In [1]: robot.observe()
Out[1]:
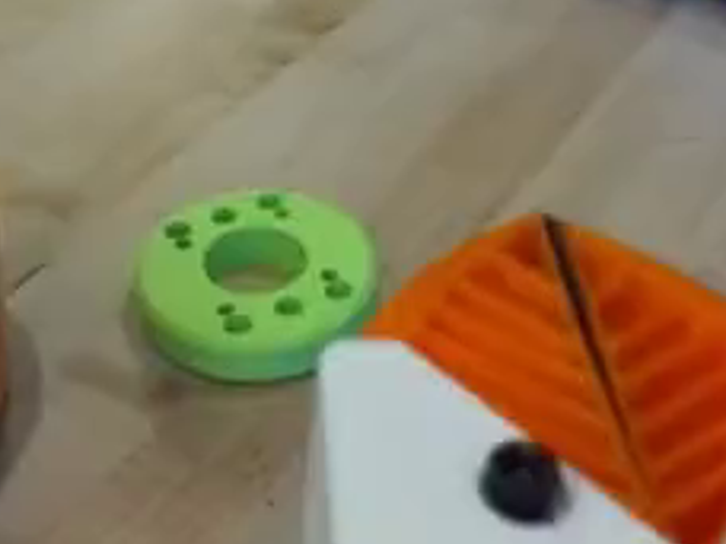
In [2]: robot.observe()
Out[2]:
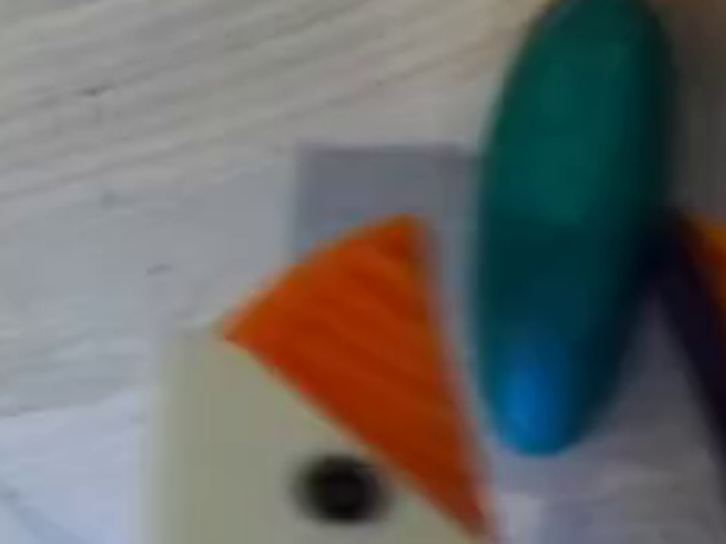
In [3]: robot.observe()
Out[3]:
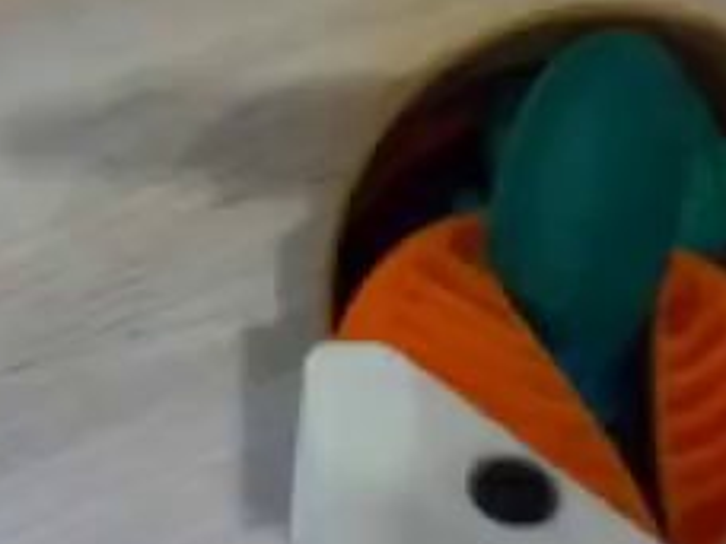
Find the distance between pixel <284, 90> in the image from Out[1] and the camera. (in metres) About 0.543 m
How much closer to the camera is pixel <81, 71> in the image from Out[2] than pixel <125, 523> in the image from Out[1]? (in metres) 0.118 m
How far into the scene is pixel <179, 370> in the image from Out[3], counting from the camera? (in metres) About 0.358 m
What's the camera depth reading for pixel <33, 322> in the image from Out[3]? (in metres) About 0.354 m
